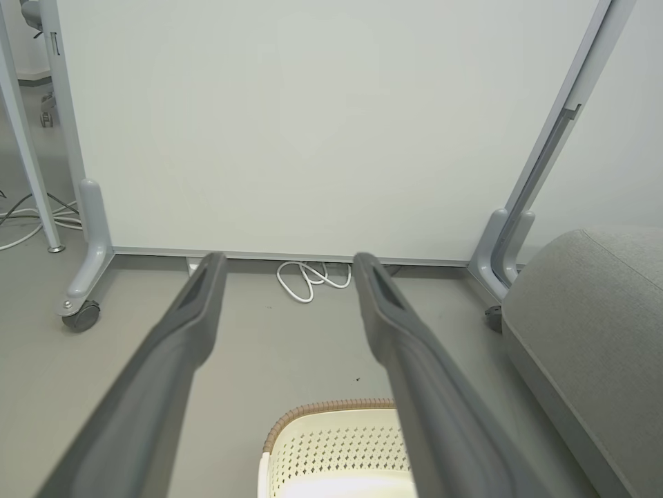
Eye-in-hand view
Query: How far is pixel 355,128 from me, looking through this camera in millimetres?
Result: Relative to the camera, pixel 355,128 sits at a depth of 682 millimetres.
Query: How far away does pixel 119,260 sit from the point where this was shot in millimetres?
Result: Pixel 119,260 sits 808 millimetres from the camera.
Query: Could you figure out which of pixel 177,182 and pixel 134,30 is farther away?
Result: Seen from the camera, of pixel 177,182 and pixel 134,30 the further one is pixel 177,182.
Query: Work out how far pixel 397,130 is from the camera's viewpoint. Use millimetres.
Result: Relative to the camera, pixel 397,130 sits at a depth of 700 millimetres.
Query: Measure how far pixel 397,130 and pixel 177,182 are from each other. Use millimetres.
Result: Straight-line distance, pixel 397,130 to pixel 177,182: 471 millimetres.
